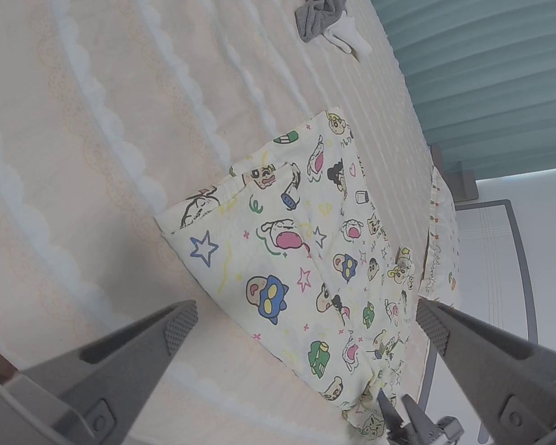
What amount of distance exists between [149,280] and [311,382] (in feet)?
0.736

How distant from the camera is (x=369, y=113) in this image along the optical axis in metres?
0.480

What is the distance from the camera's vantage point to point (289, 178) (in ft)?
0.820

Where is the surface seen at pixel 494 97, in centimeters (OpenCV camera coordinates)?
(132.1, -73.5, 93.5)

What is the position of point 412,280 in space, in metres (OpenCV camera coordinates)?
(0.395, 0.184, 0.625)

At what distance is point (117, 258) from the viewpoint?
14.0 cm

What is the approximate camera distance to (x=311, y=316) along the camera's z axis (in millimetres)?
264

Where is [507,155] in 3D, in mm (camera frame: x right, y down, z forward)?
(1600, -422, 1127)

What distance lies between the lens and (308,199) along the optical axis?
0.288m

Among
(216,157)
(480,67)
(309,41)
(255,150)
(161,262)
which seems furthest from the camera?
(480,67)

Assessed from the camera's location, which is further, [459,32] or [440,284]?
[459,32]

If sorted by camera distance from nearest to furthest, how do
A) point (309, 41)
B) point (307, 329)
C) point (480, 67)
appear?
point (307, 329), point (309, 41), point (480, 67)

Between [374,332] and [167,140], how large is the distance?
0.432 m

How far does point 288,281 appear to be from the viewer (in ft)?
0.789

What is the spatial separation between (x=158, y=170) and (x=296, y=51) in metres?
0.283

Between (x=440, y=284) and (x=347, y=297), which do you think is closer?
(x=347, y=297)

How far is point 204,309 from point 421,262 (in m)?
0.763

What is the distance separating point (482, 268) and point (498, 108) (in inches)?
39.93

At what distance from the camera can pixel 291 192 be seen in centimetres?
24.7

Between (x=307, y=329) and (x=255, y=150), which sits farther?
(x=307, y=329)

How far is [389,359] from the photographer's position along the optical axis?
1.466 ft

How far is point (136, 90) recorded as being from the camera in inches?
5.79

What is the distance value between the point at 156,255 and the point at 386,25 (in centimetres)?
158.3
